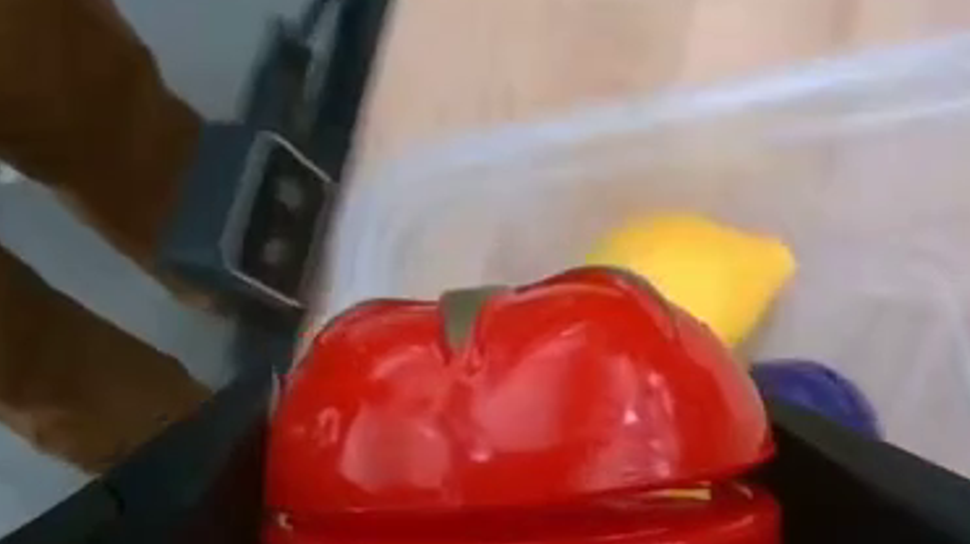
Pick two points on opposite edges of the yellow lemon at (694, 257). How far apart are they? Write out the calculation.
Real size ≈ 4.1 cm
Opposite edges: (628, 219), (773, 304)
Apparent size = √((773 - 628)² + (304 - 219)²) = 168 px
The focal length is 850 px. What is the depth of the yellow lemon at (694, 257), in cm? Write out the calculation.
Depth = focal length · real size / apparent size = 850 · 4.1 / 168 = 20.7 cm
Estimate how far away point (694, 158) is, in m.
0.25
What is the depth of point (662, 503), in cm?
7.7
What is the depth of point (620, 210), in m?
0.26
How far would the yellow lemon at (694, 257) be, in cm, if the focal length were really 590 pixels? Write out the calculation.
Depth = focal length · real size / apparent size = 590 · 4.1 / 168 = 14.4 cm
